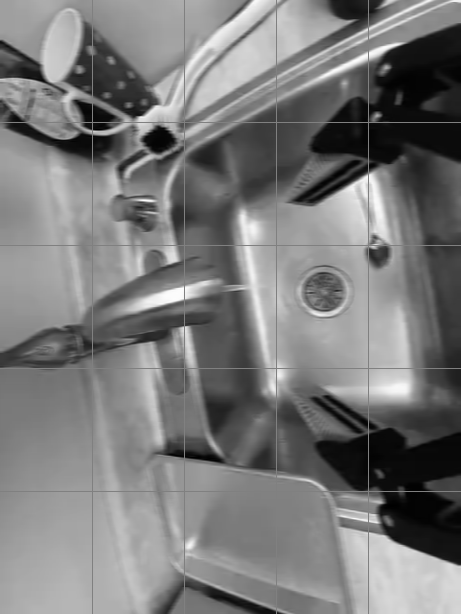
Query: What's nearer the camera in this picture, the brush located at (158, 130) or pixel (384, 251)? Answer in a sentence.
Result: The brush located at (158, 130) is in front.
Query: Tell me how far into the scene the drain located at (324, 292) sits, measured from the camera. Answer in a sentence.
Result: It's roughly 50.1 centimetres from the lens.
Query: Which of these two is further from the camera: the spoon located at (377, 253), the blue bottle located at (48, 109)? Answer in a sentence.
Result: The spoon sits farther back.
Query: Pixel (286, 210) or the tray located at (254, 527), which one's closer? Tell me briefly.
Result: Looks like the tray located at (254, 527).
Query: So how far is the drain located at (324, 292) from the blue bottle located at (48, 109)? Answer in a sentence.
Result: I get 55.3 centimetres.
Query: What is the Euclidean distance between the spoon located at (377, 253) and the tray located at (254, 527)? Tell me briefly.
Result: About 51.8 centimetres, straight-line.
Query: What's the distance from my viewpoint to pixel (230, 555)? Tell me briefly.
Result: Looks like 38.5 centimetres.
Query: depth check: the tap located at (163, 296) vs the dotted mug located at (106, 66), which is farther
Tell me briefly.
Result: The dotted mug, by depth.
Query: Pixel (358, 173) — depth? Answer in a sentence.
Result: Its depth is about 13.4 centimetres.
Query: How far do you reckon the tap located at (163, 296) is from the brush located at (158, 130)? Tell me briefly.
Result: Somewhere around 30.9 centimetres.
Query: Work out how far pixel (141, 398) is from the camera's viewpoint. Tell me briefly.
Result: Around 42.8 centimetres.
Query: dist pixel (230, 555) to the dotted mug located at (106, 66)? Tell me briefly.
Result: approx 77.0 centimetres
